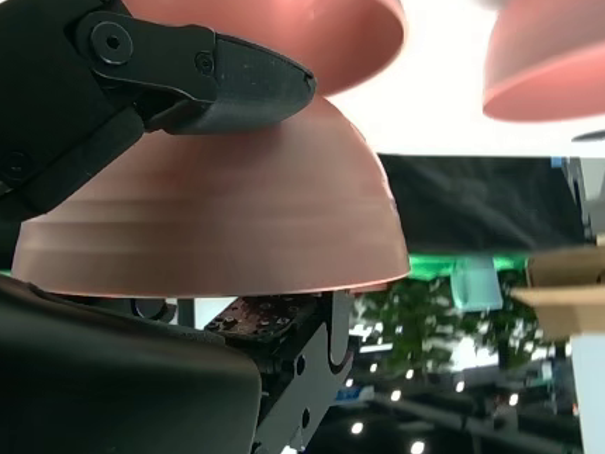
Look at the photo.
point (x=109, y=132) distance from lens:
3.4 inches.
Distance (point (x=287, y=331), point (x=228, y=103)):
2.1 inches.
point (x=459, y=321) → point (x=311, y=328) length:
109.0 inches.
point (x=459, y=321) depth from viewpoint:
108.5 inches.
